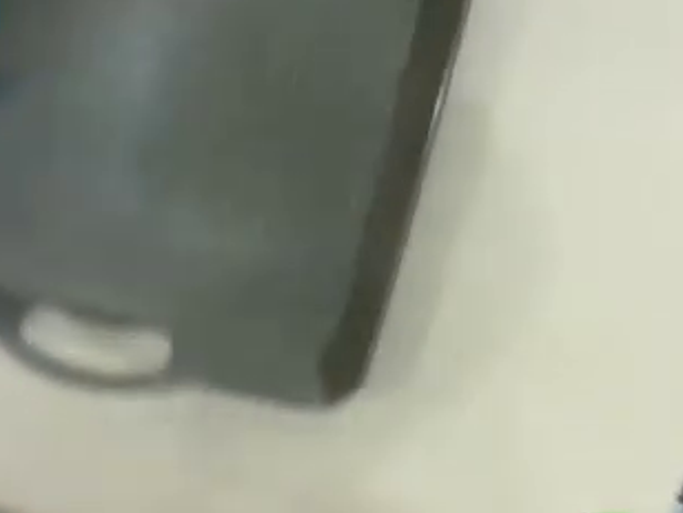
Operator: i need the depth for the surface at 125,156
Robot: About 39.5 cm
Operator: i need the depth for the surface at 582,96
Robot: About 39.1 cm
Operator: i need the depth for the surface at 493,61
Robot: About 38.6 cm
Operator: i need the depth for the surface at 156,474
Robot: About 45.7 cm
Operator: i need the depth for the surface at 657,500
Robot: About 46.3 cm
